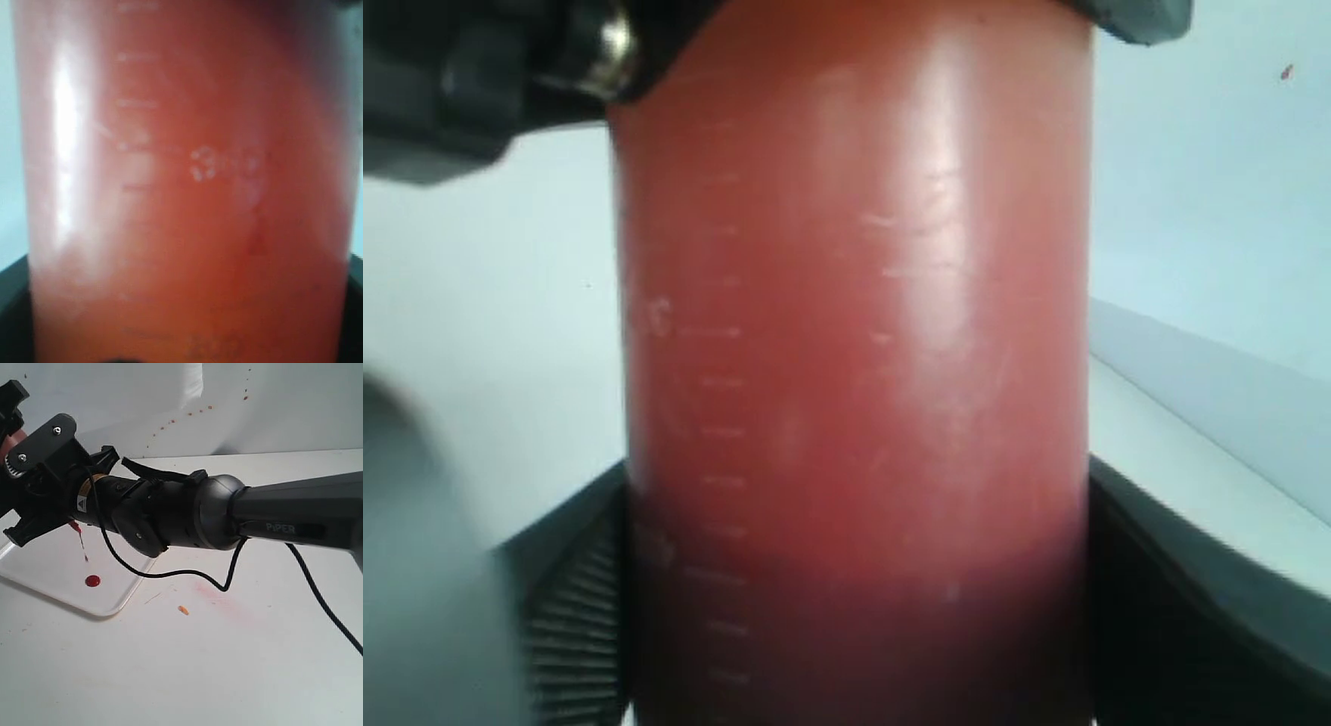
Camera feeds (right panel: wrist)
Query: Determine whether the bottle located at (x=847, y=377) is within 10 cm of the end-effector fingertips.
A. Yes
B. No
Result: A.
